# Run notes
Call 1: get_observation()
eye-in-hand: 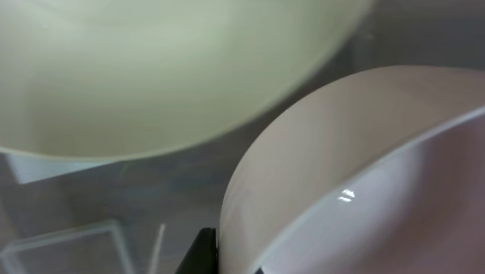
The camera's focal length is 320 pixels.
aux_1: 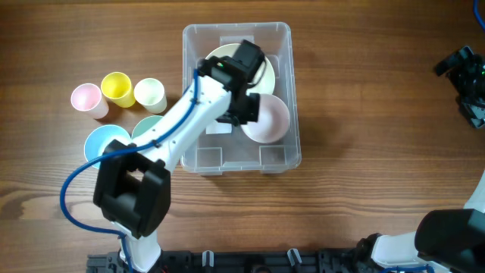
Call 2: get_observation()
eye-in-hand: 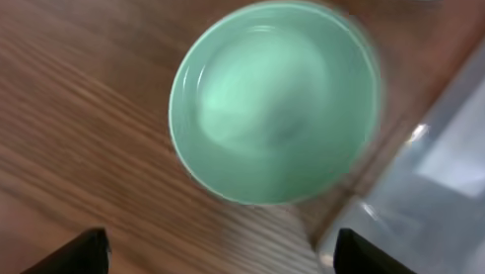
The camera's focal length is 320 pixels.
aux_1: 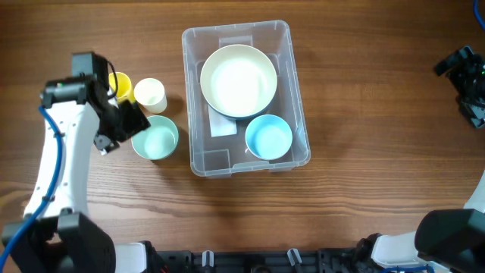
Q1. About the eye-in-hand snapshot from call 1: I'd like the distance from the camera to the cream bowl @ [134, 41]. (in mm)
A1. 152

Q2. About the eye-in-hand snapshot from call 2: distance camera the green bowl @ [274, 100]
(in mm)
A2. 221

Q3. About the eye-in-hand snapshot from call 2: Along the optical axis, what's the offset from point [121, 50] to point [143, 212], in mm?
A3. 50

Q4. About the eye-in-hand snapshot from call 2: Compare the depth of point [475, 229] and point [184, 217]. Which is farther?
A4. point [475, 229]

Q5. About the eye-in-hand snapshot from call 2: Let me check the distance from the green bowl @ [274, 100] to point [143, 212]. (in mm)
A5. 133

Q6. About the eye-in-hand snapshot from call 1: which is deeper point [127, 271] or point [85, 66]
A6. point [127, 271]

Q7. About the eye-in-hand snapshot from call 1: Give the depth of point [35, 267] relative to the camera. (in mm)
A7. 201

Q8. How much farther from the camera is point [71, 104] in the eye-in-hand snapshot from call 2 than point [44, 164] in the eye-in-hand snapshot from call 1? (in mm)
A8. 28

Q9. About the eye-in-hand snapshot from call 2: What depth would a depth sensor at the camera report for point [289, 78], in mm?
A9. 216

